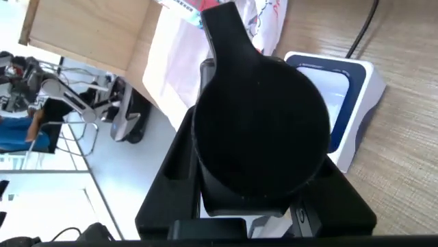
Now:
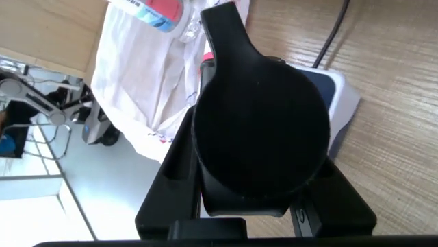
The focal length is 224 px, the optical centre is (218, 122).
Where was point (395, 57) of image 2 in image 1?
[418, 51]
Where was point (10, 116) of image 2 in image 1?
[46, 114]
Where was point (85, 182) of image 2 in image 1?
[111, 178]
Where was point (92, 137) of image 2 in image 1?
[119, 135]
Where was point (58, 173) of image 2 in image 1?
[85, 168]
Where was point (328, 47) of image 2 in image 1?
[358, 43]
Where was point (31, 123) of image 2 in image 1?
[64, 121]
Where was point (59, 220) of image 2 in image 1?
[86, 213]
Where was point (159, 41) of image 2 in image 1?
[201, 41]
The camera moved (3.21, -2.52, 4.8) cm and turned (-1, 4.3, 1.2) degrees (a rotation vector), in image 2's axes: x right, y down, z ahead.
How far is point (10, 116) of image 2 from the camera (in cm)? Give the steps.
Match in image 1: (46, 114)
Lens distortion: small
Without the rotation = (46, 114) rotated by (1, -4.3, -1.2) degrees = (17, 113)
Parallax in x = 17 - 10 = 7 px, too small to triangulate
Depth by eye ≈ 215.6 cm
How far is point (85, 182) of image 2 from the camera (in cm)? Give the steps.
Match in image 1: (111, 178)
Lens distortion: small
Without the rotation = (111, 178) rotated by (1, -4.3, -1.2) degrees = (91, 178)
Parallax in x = 91 - 85 = 6 px, too small to triangulate
Depth by eye ≈ 209.4 cm
